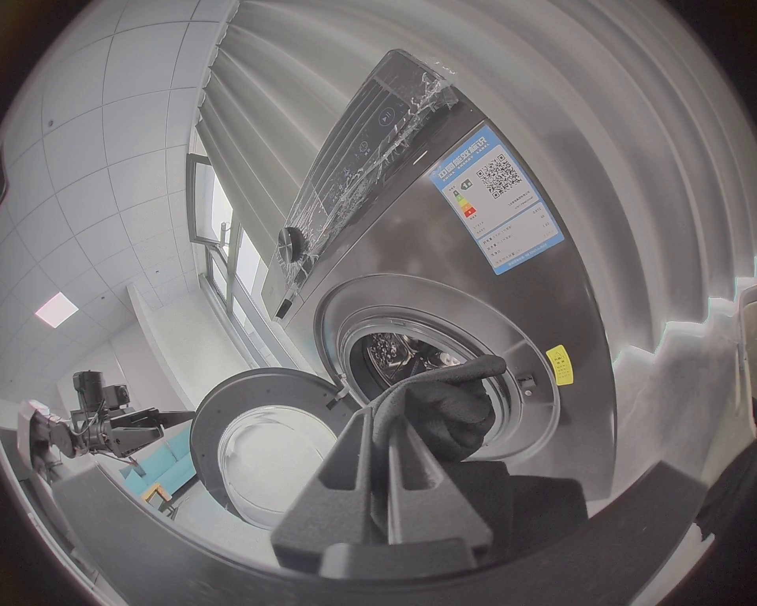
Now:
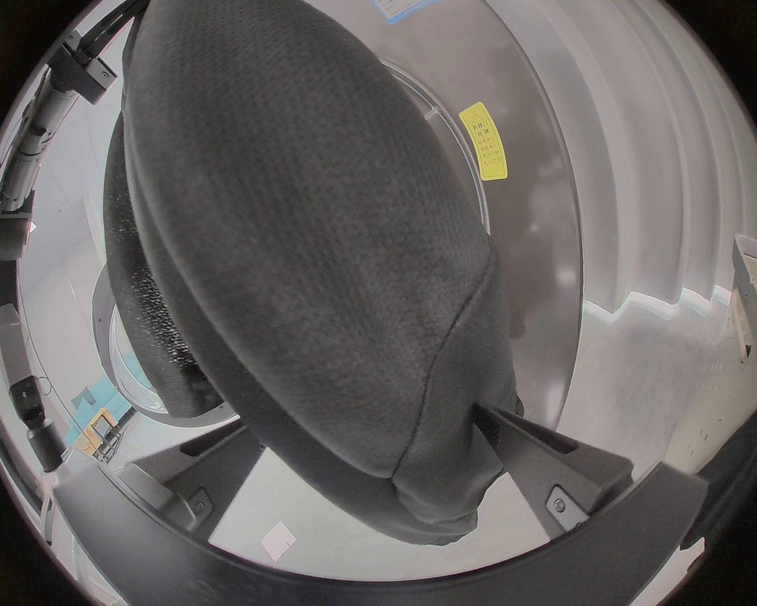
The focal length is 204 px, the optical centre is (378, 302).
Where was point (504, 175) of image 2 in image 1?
[571, 382]
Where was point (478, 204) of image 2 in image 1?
[554, 398]
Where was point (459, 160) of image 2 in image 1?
[542, 373]
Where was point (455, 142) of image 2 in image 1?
[541, 364]
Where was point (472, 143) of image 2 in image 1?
[553, 367]
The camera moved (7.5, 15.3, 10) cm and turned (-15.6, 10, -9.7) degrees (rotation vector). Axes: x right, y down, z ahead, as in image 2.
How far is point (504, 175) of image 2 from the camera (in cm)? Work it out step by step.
In image 1: (571, 382)
Lens distortion: too large to triangulate
Estimated depth ≈ 11.3 cm
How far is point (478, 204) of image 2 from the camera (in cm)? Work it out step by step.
In image 1: (554, 398)
Lens distortion: too large to triangulate
Estimated depth ≈ 13.7 cm
